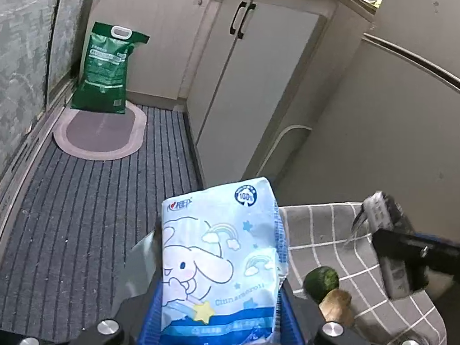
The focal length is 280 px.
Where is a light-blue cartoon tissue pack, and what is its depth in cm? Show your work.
Position in the image: (225, 255)
Opposite edges: (163, 268), (287, 269)
Apparent span = √((287 - 163)² + (269 - 268)²) = 124 px
Actual span ≈ 5.1 cm
Distance = focal length × actual span / apparent span = 280 × 5.1 / 124 = 11.5 cm
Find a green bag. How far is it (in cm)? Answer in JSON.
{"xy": [102, 90], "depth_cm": 109.8}
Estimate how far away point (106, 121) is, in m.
1.133
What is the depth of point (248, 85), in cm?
69.4
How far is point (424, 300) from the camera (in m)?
0.237
